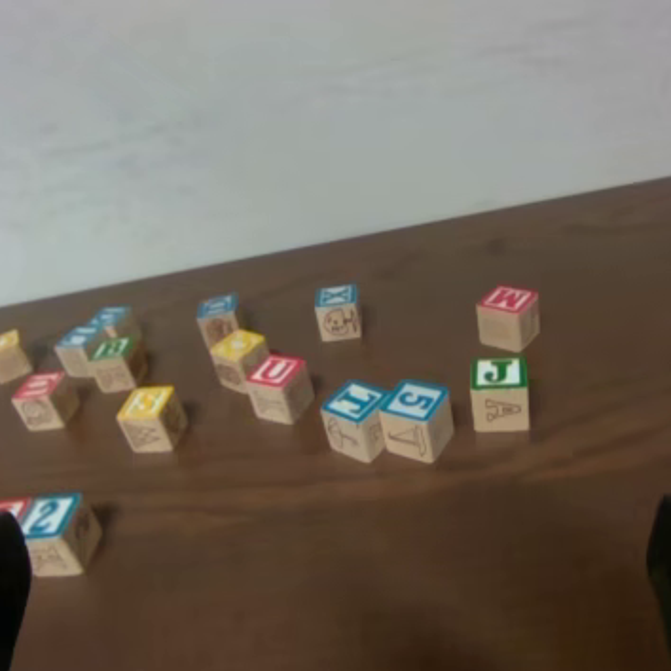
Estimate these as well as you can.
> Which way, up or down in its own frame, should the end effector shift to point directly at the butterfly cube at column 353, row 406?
Move the gripper down.
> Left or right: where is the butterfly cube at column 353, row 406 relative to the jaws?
It's right for the butterfly cube at column 353, row 406.
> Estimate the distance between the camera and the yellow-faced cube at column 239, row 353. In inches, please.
About 16.4 in from the camera.
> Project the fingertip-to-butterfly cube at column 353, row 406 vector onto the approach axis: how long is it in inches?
I'd say 8.8 in.
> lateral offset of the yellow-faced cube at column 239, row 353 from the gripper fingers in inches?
That's 2.3 in left.
